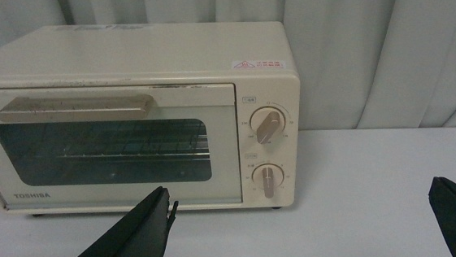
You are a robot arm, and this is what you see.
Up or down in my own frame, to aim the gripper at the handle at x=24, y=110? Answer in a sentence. For pointing at the handle at x=24, y=110, the required vertical shift in the gripper's frame is down.
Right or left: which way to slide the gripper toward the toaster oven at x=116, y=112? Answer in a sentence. Relative to my fingers, the toaster oven at x=116, y=112 is on my left.
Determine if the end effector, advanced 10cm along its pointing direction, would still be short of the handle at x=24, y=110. yep
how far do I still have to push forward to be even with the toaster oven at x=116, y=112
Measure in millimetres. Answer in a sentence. Counting only the direction the gripper points, the toaster oven at x=116, y=112 is ahead of the jaw tips by 174mm.
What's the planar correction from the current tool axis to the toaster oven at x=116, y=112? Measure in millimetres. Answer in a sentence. Aligning the claw with the toaster oven at x=116, y=112 in the tool frame takes 137mm left and 71mm down.
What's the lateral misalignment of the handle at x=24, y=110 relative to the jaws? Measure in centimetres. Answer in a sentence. The off-center distance of the handle at x=24, y=110 from the gripper centerline is 22.0cm left.
